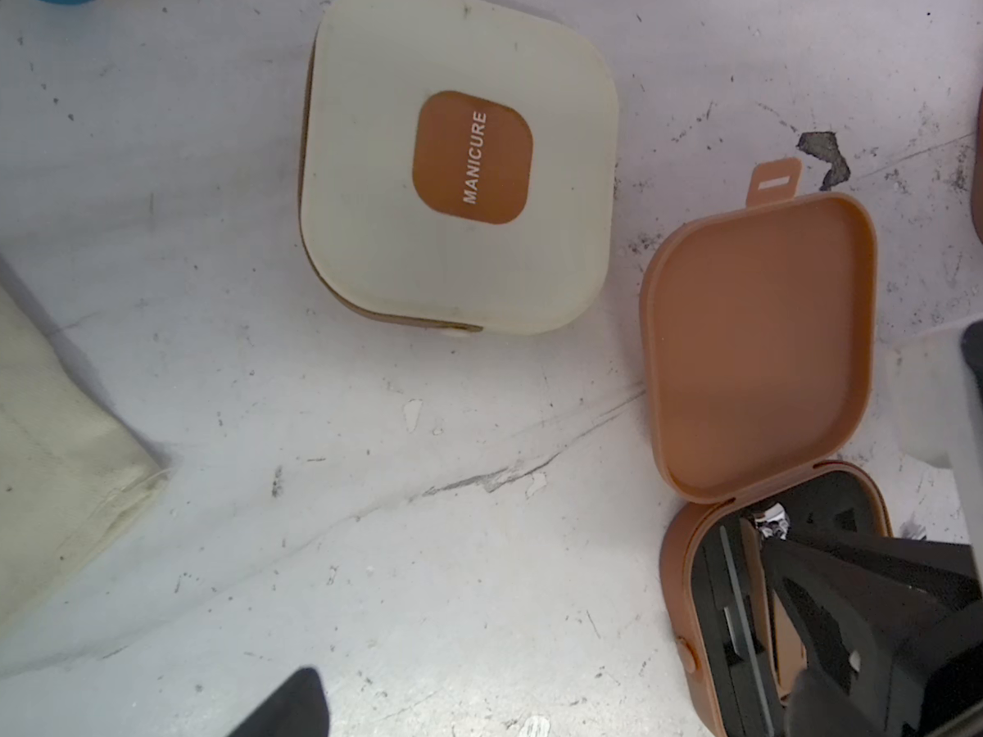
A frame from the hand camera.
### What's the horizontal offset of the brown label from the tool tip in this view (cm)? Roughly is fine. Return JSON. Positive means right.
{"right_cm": -3}

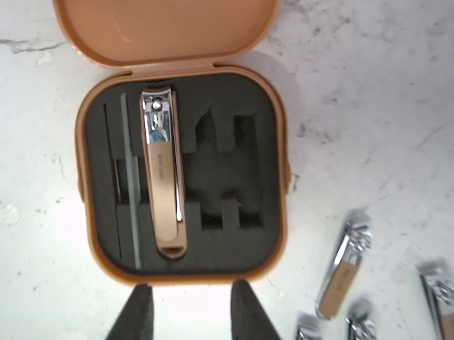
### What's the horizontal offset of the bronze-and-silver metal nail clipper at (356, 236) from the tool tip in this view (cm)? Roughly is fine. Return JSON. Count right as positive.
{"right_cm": 9}

